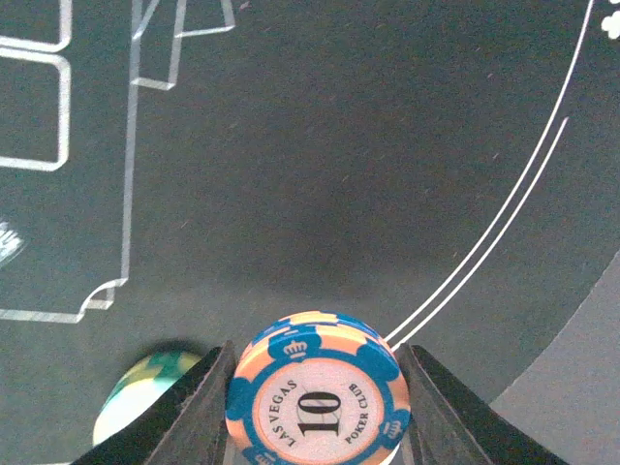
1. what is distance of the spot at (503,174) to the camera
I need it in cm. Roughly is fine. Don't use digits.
fourteen centimetres
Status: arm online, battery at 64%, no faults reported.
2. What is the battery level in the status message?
64%
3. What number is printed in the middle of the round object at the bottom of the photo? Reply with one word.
10
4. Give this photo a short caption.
Poker chip held over a dark surface
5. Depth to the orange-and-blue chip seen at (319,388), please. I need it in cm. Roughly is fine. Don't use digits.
eight centimetres
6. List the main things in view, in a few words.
poker chip, gripper jaws, green-and-white round object, dark surface with white lines
